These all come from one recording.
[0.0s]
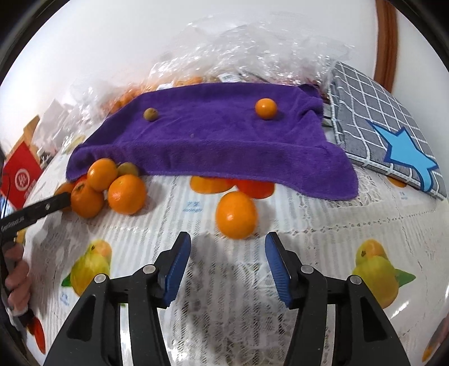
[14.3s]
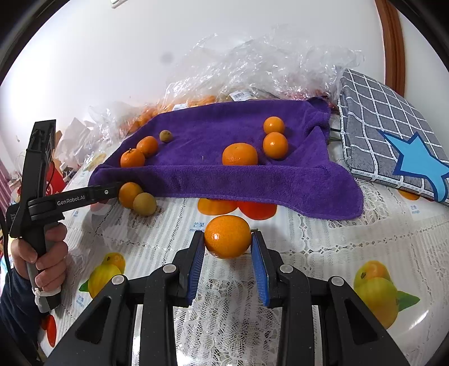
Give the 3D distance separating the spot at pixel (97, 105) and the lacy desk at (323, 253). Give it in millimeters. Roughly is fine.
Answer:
822mm
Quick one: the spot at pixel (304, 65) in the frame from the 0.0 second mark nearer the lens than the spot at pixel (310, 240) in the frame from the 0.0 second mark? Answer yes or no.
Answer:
no
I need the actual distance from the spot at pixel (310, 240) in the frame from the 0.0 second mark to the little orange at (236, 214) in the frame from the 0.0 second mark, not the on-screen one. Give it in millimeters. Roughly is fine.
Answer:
62mm
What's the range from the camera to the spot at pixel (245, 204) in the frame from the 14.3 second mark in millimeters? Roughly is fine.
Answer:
171mm
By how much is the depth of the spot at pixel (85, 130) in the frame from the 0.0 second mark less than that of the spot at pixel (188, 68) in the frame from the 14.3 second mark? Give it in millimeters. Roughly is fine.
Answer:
59mm
